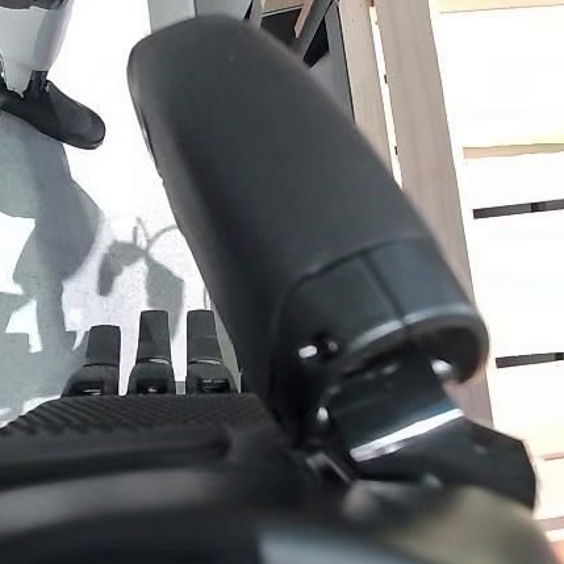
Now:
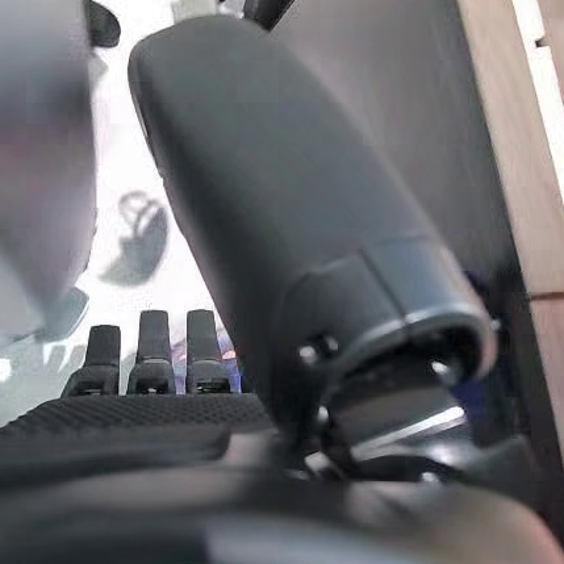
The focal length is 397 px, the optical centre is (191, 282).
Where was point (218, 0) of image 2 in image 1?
hidden
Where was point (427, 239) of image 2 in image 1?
on the gripper
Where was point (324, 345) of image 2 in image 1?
on the gripper
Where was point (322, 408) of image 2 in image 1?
on the gripper
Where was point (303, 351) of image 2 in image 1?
on the gripper
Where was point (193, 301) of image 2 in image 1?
hidden
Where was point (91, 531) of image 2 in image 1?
on the gripper
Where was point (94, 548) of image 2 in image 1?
on the gripper
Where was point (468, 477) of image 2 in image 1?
on the gripper
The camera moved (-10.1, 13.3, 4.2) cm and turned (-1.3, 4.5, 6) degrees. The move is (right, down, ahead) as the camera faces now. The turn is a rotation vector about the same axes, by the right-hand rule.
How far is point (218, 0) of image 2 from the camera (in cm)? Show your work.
Same point in image 1: hidden, so can't triangulate
Depth by eye ≈ 69.5 cm
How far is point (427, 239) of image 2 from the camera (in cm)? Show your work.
Same point in image 1: it moves with the camera, so can't triangulate
Depth by eye ≈ 5.6 cm
